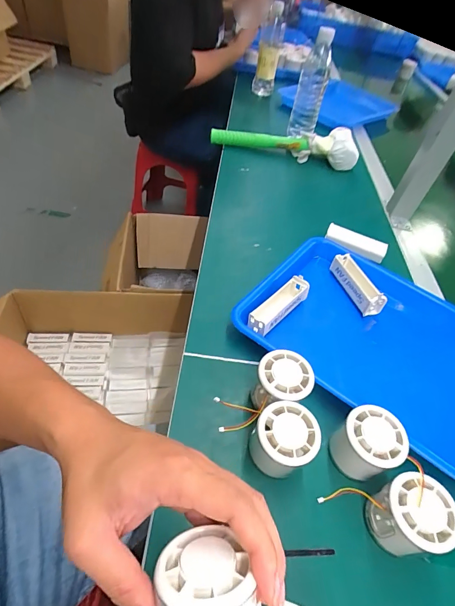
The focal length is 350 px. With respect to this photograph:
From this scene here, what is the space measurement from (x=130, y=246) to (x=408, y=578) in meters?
1.04

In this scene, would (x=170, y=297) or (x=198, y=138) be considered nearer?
(x=170, y=297)

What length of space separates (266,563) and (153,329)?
80.7cm

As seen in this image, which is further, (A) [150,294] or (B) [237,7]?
(B) [237,7]

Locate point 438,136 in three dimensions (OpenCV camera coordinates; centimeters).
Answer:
(33.7, -26.6, 55.0)

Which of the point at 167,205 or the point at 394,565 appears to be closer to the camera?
the point at 394,565

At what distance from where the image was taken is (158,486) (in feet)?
0.65

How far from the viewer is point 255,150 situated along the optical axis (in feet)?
2.54

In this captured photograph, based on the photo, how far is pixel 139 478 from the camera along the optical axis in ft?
0.66

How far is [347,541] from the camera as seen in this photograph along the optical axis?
0.31 m

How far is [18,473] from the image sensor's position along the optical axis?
425 mm

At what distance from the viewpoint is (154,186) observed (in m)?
1.62

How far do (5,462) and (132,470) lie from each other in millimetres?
341

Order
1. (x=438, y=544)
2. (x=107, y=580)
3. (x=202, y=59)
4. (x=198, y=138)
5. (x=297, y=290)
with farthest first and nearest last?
(x=198, y=138) → (x=202, y=59) → (x=297, y=290) → (x=438, y=544) → (x=107, y=580)

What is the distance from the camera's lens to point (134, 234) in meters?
1.10

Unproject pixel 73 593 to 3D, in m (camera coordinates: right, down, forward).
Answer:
(-0.183, 0.346, 0.411)

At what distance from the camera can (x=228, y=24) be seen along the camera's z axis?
1.04m

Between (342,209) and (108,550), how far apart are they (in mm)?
623

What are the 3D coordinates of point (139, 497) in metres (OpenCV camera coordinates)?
(-0.050, 0.112, 0.197)

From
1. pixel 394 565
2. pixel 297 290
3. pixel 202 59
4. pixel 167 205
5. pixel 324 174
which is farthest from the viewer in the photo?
pixel 167 205

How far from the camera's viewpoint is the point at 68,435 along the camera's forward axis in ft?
0.76

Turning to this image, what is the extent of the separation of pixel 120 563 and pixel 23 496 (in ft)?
0.99

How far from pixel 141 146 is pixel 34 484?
1.23 metres
